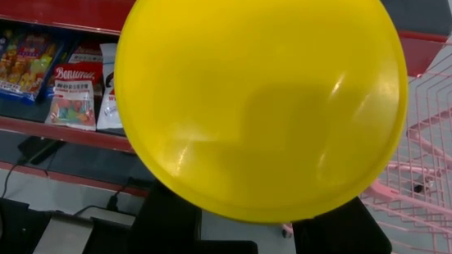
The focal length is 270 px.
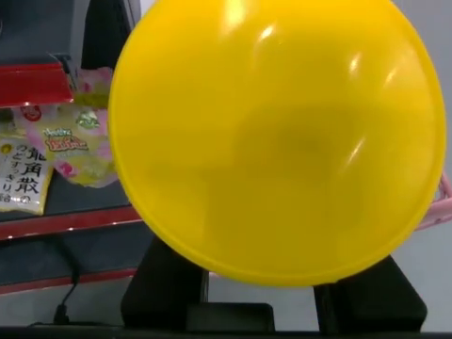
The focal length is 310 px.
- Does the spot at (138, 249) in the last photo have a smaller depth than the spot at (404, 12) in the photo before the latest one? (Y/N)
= N
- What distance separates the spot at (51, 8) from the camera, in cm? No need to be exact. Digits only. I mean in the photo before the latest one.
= 25
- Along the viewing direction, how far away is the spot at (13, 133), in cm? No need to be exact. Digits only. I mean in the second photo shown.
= 69
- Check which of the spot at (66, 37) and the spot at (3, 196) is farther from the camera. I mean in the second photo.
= spot at (3, 196)
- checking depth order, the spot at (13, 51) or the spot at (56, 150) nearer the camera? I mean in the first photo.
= spot at (13, 51)
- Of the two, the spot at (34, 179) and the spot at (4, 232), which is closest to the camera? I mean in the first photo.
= spot at (4, 232)
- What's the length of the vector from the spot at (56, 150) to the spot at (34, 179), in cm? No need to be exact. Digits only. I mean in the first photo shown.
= 16
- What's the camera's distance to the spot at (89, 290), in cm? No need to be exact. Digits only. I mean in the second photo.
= 104
